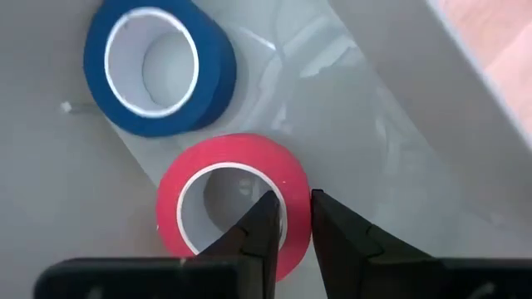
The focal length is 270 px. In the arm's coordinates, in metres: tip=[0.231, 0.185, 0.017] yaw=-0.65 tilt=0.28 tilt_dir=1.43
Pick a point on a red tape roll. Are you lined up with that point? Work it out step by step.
Red tape roll: at (233, 203)
Spot straight below the gripper: (293, 199)
Gap right in the image ≈ -0.031 m
Gap up in the image ≈ -0.009 m
Image right, in the arm's axes = (cos(yaw), sin(yaw)) = (cos(-0.65), sin(-0.65)) = (0.796, -0.605)
Image up, in the arm's axes = (-sin(yaw), cos(yaw)) = (0.605, 0.796)
Move = gap right × image right + gap up × image up = -0.031 × (0.796, -0.605) + (-0.009) × (0.605, 0.796) = (-0.030, 0.012) m
Target = tip + move = (0.231, 0.185) + (-0.030, 0.012) = (0.201, 0.197) m
Length of the move = √((-0.030)² + 0.012²) = 0.032 m
Lined up (within 0.02 m)? 0.032 ≥ 0.02, so no
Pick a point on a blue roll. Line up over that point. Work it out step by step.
Blue roll: at (158, 68)
Spot straight below the gripper: (293, 199)
Gap right in the image ≈ -0.067 m
Gap up in the image ≈ 0.058 m
Image right, in the arm's axes = (cos(yaw), sin(yaw)) = (cos(-0.65), sin(-0.65)) = (0.796, -0.605)
Image up, in the arm's axes = (-sin(yaw), cos(yaw)) = (0.605, 0.796)
Move = gap right × image right + gap up × image up = -0.067 × (0.796, -0.605) + 0.058 × (0.605, 0.796) = (-0.018, 0.087) m
Target = tip + move = (0.231, 0.185) + (-0.018, 0.087) = (0.213, 0.272) m
Length of the move = √((-0.018)² + 0.087²) = 0.089 m
Lined up before the move (within 0.02 m)? 0.089 ≥ 0.02, so no
